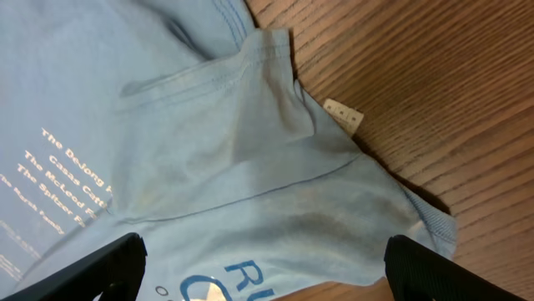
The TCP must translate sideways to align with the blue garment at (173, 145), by 7.3 centimetres to the left.
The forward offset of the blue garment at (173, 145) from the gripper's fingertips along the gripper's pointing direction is 12.4 centimetres.
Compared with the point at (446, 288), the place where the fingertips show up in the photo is higher.
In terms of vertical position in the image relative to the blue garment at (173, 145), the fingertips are further down.
